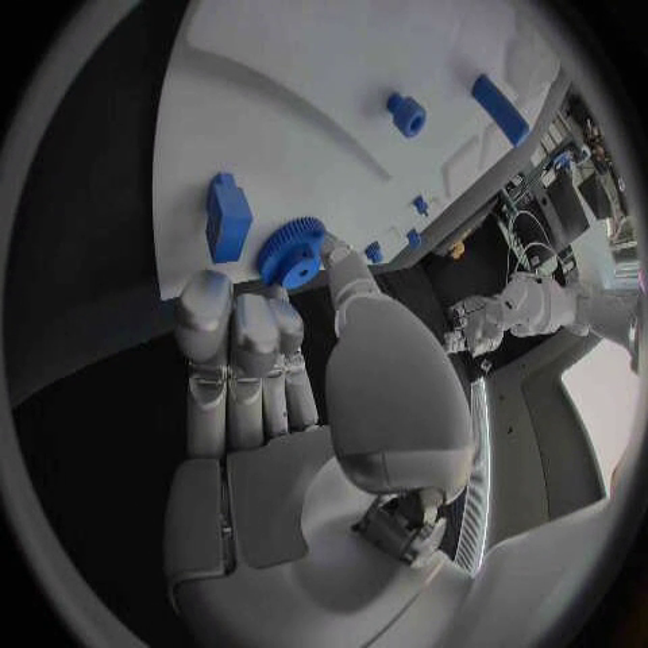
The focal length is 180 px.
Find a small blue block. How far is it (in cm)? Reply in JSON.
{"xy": [228, 209], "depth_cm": 5.4}
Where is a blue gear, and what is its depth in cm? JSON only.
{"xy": [290, 257], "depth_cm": 12.7}
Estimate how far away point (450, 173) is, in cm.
14.1
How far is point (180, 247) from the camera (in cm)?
7.7
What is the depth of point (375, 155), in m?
0.090
